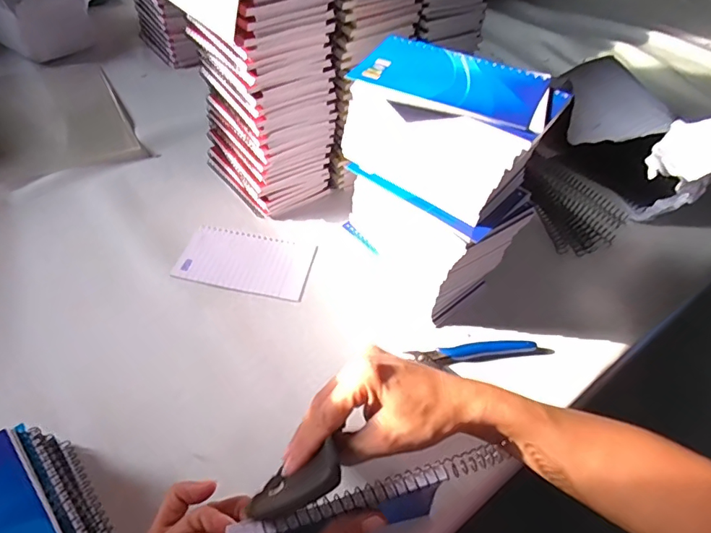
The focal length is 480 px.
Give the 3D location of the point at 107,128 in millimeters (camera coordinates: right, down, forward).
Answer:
(-320, -178, 622)

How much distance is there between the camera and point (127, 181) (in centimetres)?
56.1

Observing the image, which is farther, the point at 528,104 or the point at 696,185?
the point at 696,185

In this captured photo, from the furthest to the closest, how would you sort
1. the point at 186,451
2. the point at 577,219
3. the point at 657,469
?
the point at 577,219 → the point at 186,451 → the point at 657,469

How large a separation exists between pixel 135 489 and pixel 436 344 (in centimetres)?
26.8

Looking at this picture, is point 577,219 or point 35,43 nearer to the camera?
point 577,219

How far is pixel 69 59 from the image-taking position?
745 millimetres

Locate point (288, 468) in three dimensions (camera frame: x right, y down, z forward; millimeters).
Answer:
(-42, 127, 303)

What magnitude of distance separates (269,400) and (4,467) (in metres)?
0.18

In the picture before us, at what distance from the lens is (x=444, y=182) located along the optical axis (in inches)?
14.42

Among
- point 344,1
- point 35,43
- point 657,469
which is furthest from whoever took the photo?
point 35,43

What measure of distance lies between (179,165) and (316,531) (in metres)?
0.46

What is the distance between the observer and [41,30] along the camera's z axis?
682 millimetres

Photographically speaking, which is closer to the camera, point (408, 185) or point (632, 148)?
point (408, 185)

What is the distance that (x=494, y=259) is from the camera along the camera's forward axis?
45.5cm

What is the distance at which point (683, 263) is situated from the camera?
534mm

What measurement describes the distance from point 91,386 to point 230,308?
13.2 centimetres

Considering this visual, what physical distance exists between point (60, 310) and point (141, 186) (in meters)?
0.18

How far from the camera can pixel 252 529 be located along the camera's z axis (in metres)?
0.27

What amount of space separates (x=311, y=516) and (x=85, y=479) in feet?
0.61

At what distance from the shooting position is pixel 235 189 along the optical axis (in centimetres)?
56.9

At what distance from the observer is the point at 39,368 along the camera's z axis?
1.338 feet

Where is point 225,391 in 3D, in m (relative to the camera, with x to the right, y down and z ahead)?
(-0.110, 0.107, 0.410)
